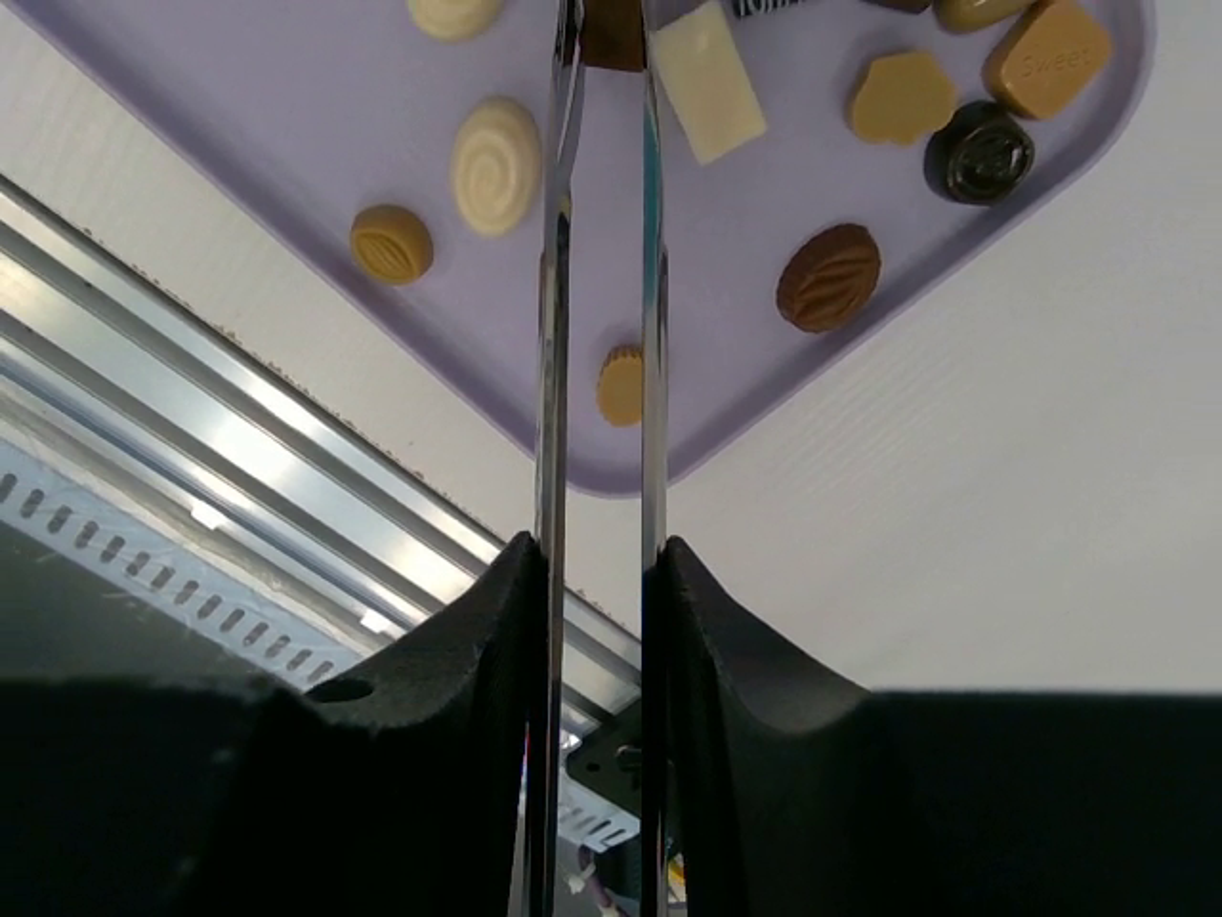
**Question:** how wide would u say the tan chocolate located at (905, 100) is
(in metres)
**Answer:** 0.027 metres

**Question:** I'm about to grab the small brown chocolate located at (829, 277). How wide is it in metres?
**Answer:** 0.033 metres

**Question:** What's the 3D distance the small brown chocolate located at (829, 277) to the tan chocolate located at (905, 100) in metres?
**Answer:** 0.052 metres

